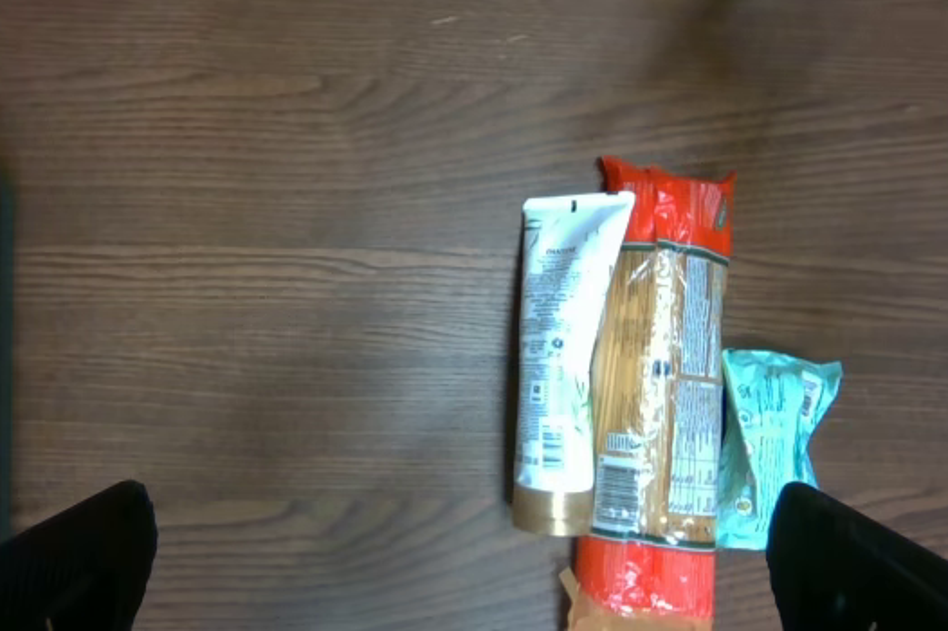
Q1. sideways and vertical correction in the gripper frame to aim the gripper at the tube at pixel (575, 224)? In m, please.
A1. 0.078 to the right, 0.044 down

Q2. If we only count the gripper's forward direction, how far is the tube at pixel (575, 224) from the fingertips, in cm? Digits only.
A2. 28.8

